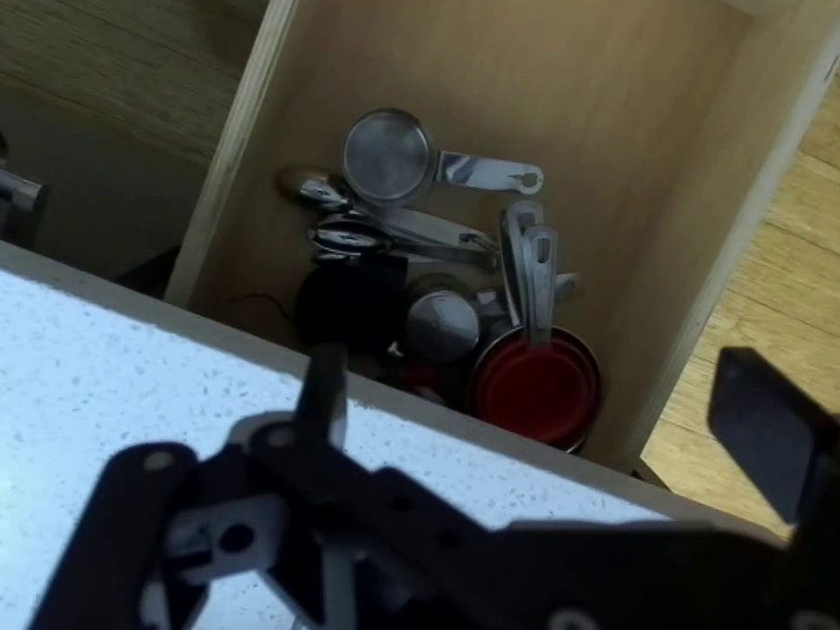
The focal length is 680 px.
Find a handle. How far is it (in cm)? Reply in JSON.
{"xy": [465, 170], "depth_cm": 38.4}
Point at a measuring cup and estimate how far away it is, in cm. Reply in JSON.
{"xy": [395, 163], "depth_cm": 39.3}
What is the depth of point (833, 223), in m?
1.111
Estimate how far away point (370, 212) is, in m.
0.403
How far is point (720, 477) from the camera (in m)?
1.224
